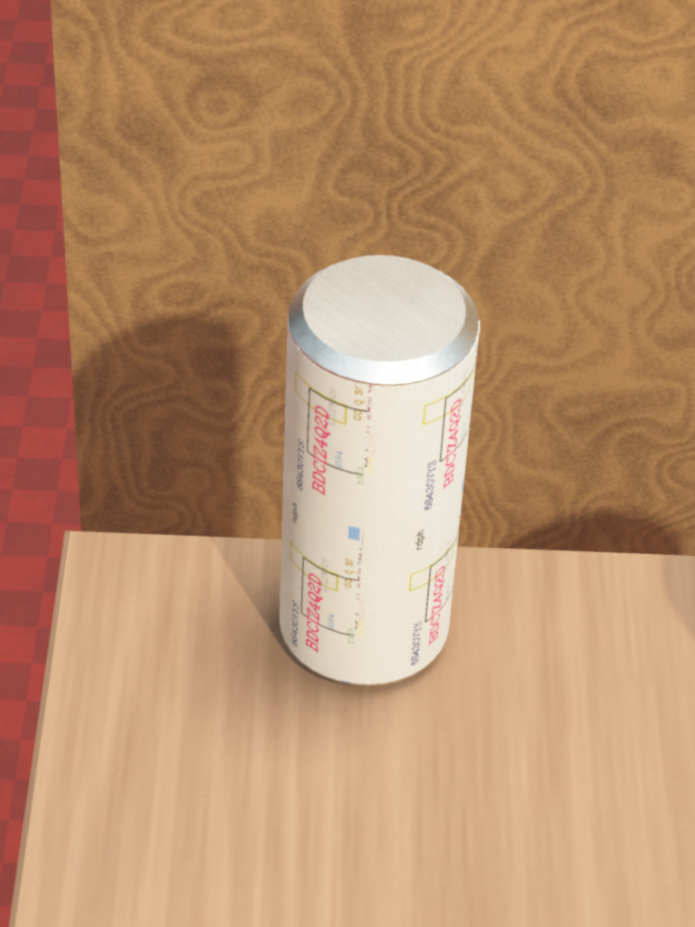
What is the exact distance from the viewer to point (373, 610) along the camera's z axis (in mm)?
710

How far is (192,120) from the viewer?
2.633 feet

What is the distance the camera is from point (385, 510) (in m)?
0.68

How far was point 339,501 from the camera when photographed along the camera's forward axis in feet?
2.23

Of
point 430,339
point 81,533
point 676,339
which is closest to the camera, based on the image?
point 430,339

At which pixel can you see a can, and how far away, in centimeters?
(374, 465), 66.8 centimeters

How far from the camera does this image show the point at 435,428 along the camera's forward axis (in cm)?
66.4

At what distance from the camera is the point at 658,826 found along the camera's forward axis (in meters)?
0.71

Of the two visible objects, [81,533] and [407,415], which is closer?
[407,415]

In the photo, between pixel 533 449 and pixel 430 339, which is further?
pixel 533 449

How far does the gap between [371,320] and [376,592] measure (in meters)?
0.09

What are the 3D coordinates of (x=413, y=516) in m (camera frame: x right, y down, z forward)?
(0.019, 0.015, 0.685)

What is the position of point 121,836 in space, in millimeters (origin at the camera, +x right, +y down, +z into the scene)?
(-65, 108, 696)

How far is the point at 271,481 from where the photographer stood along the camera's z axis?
922 mm

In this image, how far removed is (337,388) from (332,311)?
2.3cm

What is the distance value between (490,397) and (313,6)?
0.597ft

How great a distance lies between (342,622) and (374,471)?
0.07 meters

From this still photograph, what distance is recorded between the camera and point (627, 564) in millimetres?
781
